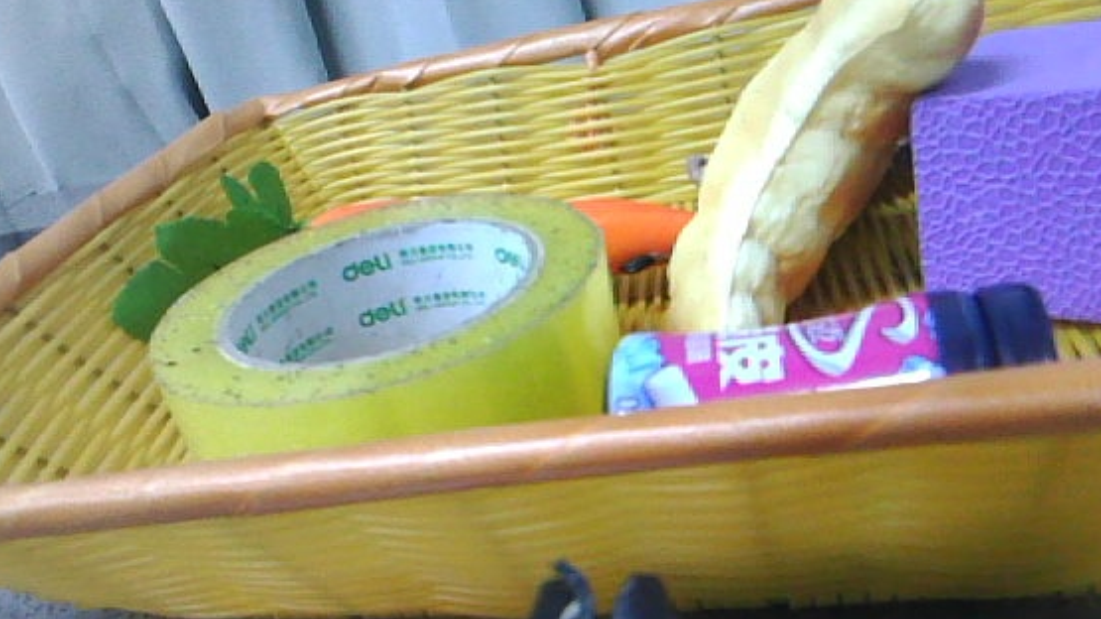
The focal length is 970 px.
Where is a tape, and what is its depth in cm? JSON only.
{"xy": [324, 342], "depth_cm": 27.6}
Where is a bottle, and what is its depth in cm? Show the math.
Position in the image: (913, 338)
Edge pixels: (610, 381), (1049, 319)
Apparent span = √((1049 − 610)² + (381 − 319)²) = 443 px
Actual span ≈ 7.8 cm
Depth = focal length × actual span / apparent span = 970 × 7.8 / 443 = 17.1 cm
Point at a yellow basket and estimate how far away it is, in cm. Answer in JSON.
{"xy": [1064, 477], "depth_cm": 13.6}
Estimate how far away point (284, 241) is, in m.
0.276
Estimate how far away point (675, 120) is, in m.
0.374
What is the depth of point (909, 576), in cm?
17.1
